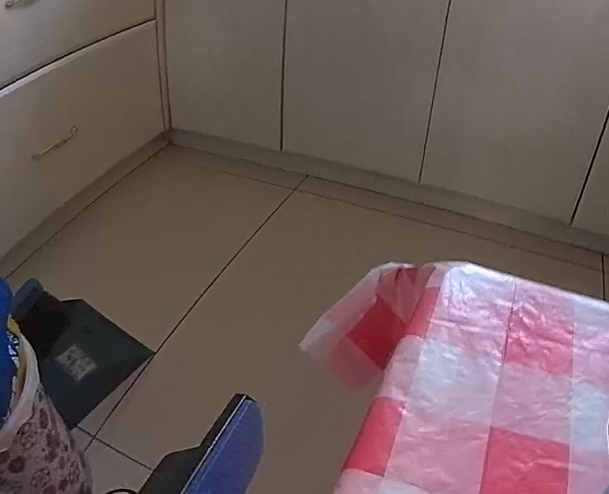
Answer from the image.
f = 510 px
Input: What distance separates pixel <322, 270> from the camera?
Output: Maybe 108.6 centimeters.
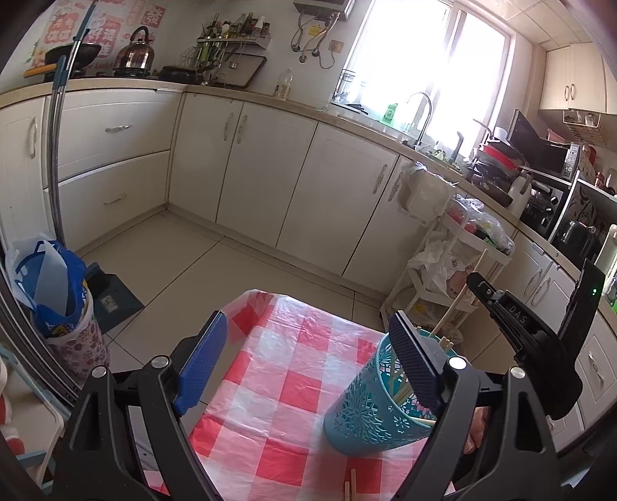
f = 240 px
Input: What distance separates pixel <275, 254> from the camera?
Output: Maybe 128.8 centimeters.
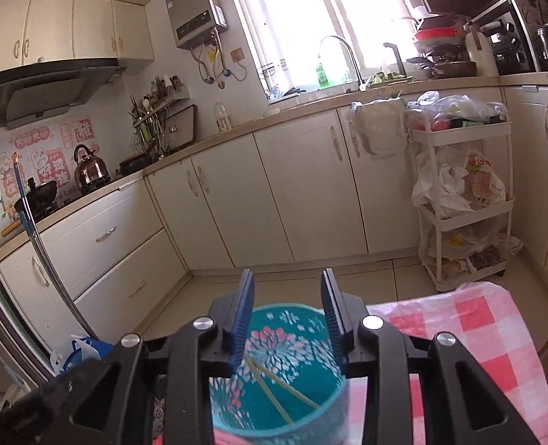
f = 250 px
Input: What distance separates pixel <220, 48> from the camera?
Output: Maybe 132.4 centimeters.
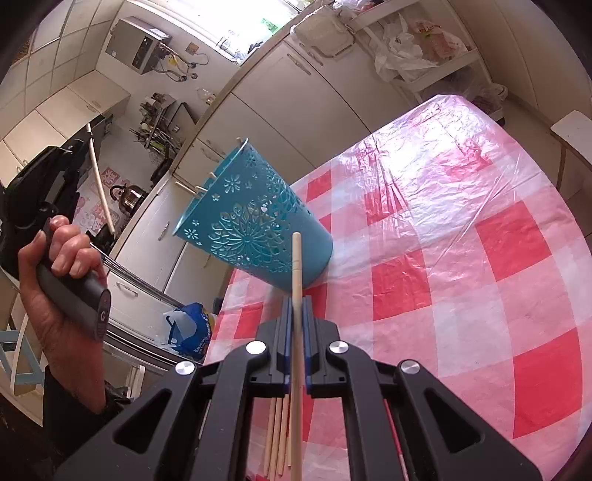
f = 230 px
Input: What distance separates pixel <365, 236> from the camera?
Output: Maybe 24.7 centimeters.
